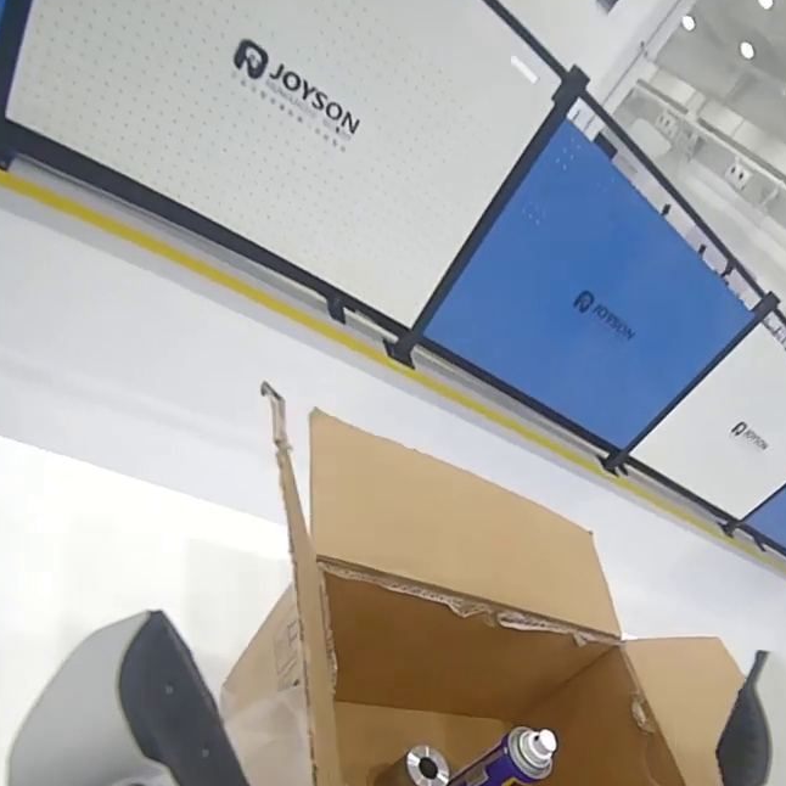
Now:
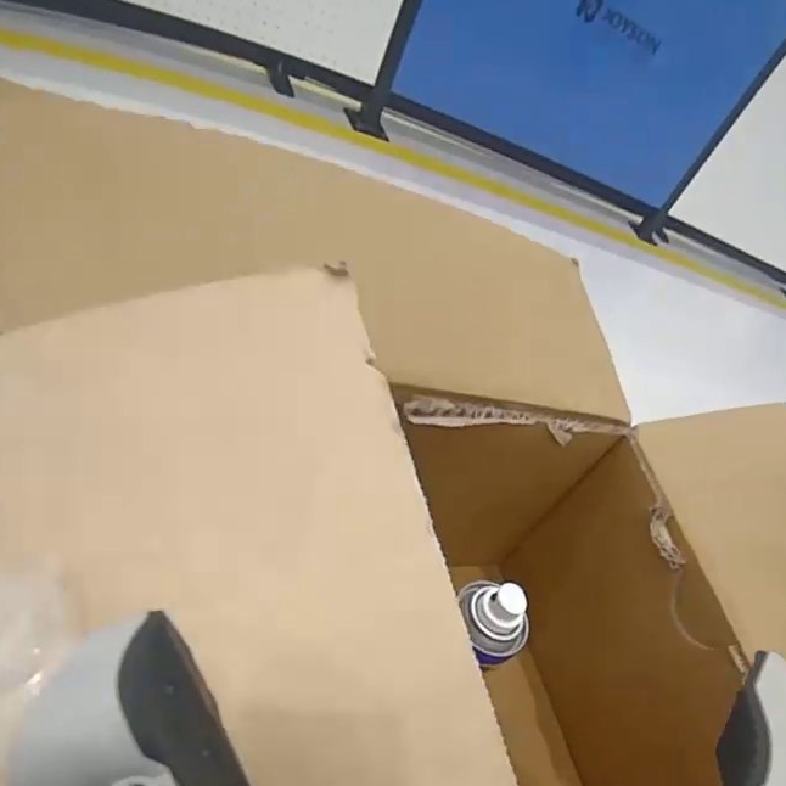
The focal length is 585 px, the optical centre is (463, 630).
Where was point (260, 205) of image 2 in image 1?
[433, 493]
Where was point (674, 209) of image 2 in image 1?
[634, 452]
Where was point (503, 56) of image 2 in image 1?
[513, 325]
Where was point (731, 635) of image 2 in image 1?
[682, 784]
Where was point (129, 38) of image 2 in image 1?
[224, 257]
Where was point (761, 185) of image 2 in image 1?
[704, 443]
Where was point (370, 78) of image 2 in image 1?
[408, 323]
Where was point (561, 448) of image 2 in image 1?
[578, 649]
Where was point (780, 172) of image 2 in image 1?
[720, 435]
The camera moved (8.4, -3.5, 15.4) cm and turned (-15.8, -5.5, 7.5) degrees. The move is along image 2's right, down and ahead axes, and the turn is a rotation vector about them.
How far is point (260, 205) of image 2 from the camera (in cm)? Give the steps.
Same point in image 1: (433, 493)
Lens distortion: too large to triangulate
Estimated depth ≈ 24.2 cm
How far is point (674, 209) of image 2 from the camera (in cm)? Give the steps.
Same point in image 1: (634, 452)
Lens distortion: too large to triangulate
Estimated depth ≈ 254.7 cm
